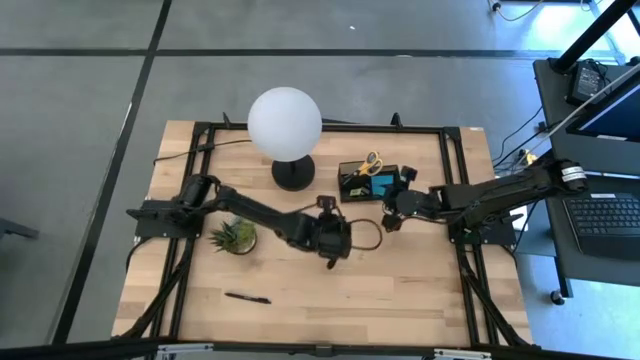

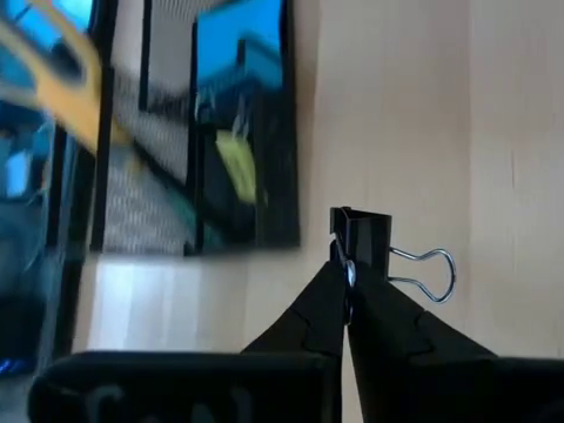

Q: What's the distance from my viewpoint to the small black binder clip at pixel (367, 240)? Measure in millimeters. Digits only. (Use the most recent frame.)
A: 108
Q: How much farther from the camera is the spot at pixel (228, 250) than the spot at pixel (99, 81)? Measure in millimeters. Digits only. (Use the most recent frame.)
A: 47
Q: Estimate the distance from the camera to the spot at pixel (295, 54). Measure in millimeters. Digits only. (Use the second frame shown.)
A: 258
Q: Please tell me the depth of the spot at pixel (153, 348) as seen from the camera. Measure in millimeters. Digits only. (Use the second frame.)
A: 311
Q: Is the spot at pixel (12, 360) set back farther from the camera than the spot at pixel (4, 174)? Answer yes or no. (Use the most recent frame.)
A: no
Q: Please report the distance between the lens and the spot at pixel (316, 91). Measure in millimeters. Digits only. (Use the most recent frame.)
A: 241
